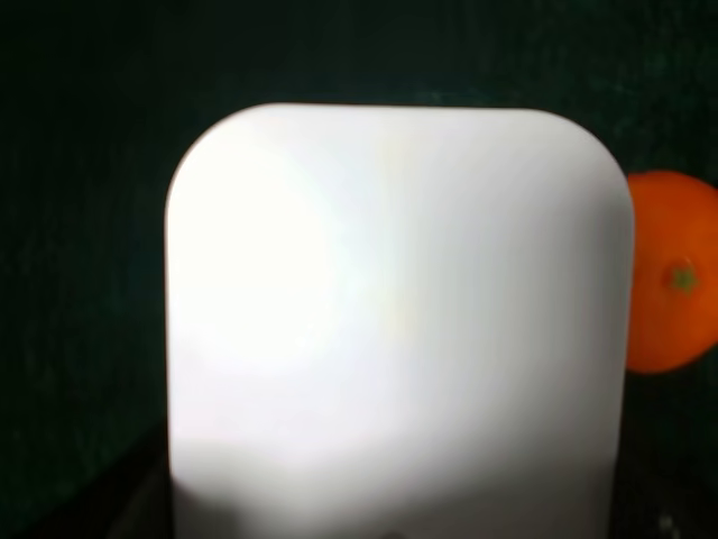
The orange near [670, 286] lies at roughly 9 inches from the camera.
The image puts the point at [20, 280] at a depth of 10 inches.
Checking the point at [116, 293] against the white block near [392, 316], the farther from the camera turns out to be the point at [116, 293].
Between the point at [94, 18] and the point at [422, 489], the object deeper in the scene is the point at [94, 18].
Taking depth into account, the white block near [392, 316] and the orange near [670, 286] are 7 inches apart.
